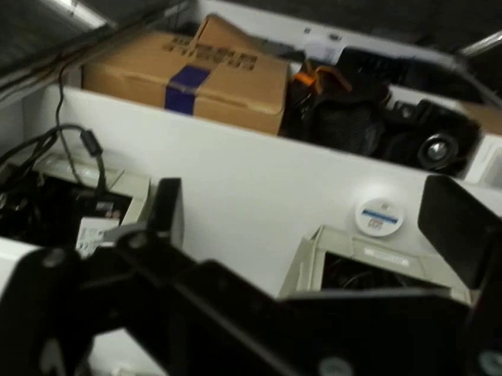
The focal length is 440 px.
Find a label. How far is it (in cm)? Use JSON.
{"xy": [383, 255], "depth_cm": 57.2}
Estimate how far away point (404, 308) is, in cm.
9.1
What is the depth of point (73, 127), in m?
0.56
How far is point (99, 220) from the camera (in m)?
0.55
